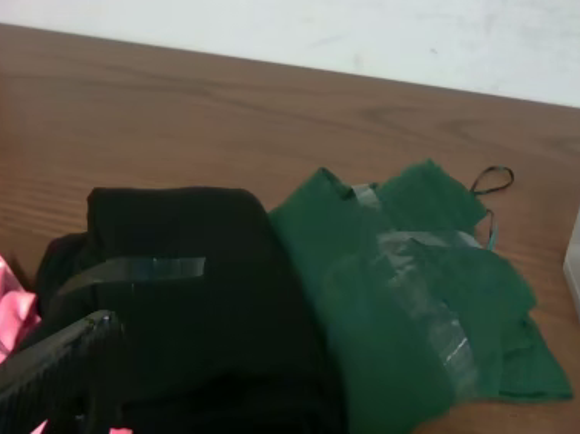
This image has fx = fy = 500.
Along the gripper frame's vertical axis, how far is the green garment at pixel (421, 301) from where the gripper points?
4 in down
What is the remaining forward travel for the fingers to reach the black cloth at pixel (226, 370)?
around 3 in
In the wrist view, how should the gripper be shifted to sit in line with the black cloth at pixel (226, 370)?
2 in left; 4 in down
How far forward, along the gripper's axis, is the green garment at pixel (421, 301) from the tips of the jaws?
around 5 in
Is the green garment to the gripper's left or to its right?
right
